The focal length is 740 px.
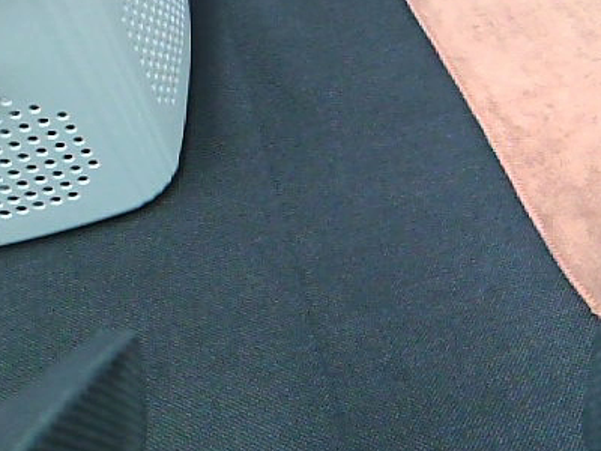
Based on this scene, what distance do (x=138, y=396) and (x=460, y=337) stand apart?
292mm

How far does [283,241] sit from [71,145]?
131 mm

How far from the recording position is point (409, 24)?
547mm

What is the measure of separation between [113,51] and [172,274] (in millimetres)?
134

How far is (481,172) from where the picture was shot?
453mm

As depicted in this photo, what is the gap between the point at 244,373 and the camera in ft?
1.328

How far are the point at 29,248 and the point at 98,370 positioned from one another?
0.409 m

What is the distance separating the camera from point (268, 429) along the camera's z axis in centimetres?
38.4

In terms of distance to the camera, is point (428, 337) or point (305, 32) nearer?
point (428, 337)

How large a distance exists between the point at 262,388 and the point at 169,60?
21.9 centimetres

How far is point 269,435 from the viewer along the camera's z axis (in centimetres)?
38.1

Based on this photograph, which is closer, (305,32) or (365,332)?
(365,332)

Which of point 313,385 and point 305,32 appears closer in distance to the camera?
point 313,385

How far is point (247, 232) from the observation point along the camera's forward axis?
461 mm

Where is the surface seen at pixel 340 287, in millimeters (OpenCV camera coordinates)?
(23, 35, 424)

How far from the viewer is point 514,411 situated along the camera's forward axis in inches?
14.27

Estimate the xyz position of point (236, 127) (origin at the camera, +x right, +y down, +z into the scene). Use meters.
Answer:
(-0.044, -0.068, 0.516)

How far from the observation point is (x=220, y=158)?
1.648 feet

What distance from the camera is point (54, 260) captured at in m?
0.477

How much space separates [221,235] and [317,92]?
0.430 feet

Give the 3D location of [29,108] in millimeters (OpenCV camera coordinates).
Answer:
(-138, -60, 392)
